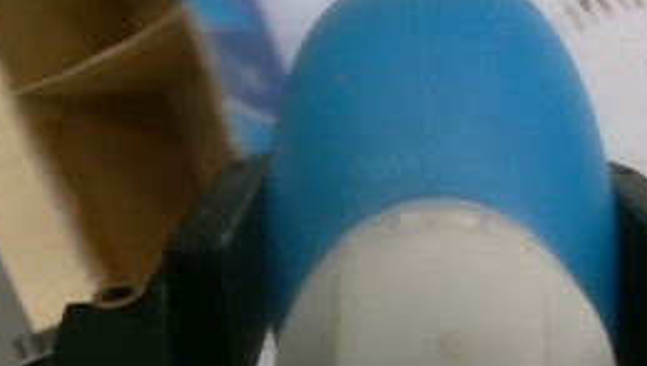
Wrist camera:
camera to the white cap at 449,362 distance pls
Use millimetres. roughly 55 millimetres
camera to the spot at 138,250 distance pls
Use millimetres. roughly 320 millimetres
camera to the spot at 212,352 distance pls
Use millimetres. roughly 78 millimetres
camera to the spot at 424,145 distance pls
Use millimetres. roughly 75 millimetres
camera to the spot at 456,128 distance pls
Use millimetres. roughly 76 millimetres
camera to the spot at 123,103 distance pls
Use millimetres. roughly 357 millimetres
